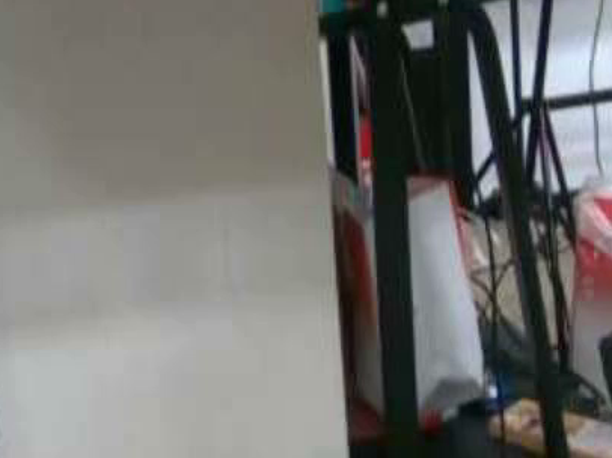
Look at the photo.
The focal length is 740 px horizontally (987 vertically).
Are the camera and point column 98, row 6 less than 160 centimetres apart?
yes
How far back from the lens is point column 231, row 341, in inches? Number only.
32.7
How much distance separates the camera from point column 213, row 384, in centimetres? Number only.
83.7
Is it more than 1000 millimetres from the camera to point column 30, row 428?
no
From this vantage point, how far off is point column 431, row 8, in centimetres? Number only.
92.7
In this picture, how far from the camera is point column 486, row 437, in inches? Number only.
45.2
